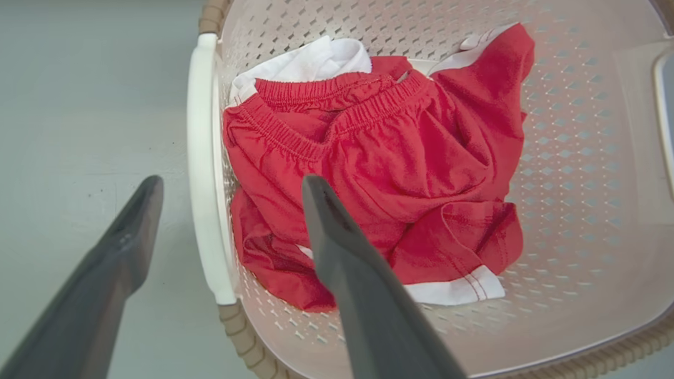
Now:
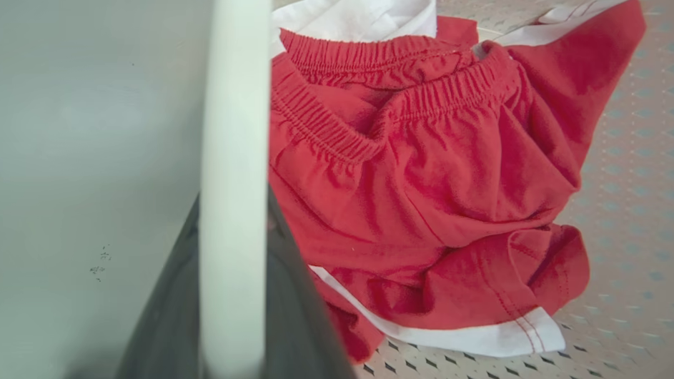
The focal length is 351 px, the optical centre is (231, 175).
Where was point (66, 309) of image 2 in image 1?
out of view
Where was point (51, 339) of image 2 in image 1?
out of view
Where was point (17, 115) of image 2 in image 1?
out of view
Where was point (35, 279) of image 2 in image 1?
out of view
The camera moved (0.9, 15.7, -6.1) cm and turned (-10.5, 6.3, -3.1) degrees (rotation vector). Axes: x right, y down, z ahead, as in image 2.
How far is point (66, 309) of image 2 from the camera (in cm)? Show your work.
Match in image 1: out of view, so can't triangulate
Estimated depth: about 26.5 cm
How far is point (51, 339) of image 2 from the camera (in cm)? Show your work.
Match in image 1: out of view, so can't triangulate
Estimated depth: about 26.3 cm
